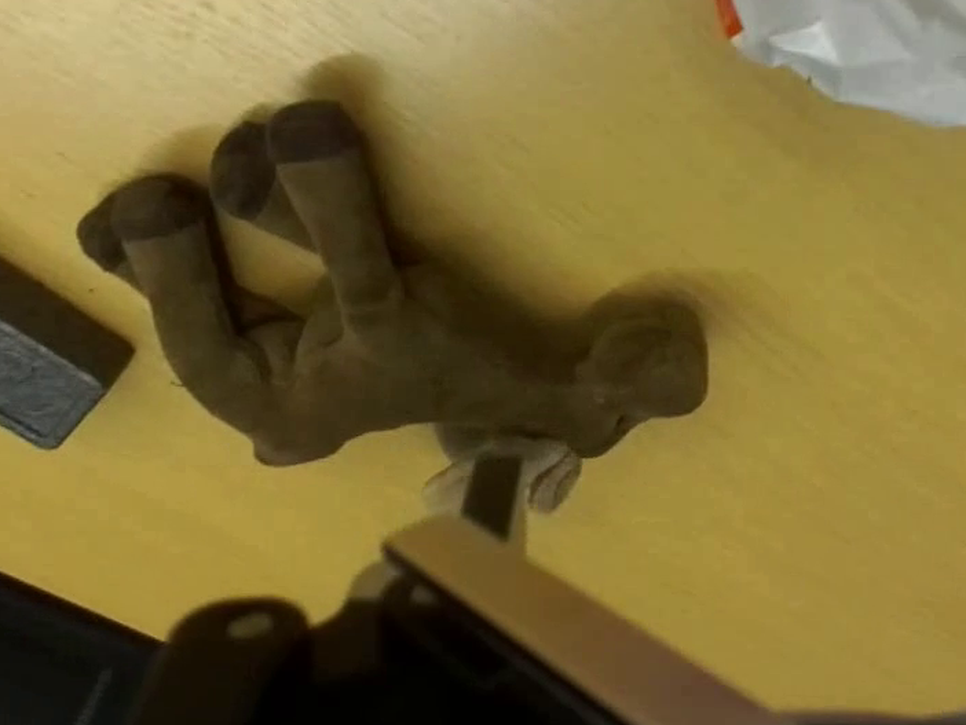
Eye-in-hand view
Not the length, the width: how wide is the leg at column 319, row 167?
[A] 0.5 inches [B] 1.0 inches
[B]
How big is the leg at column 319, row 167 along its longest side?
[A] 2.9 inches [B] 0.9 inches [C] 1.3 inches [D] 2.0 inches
[A]
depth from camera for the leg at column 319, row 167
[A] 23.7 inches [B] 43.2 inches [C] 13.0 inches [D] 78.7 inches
[C]
